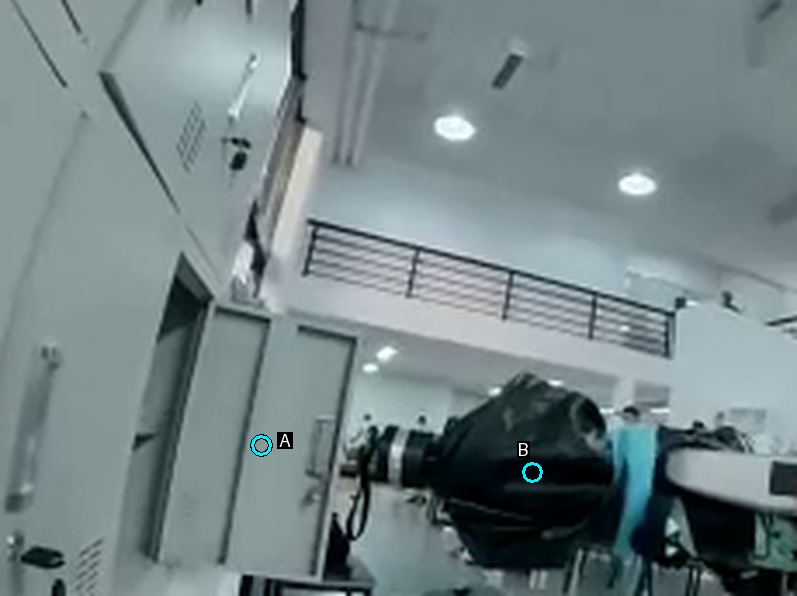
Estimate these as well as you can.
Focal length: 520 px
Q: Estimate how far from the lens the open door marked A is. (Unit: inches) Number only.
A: 32.1
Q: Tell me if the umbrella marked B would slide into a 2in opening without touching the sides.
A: no
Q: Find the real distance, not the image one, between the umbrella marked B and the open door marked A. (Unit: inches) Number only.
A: 23.9
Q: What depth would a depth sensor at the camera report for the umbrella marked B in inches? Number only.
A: 12.8
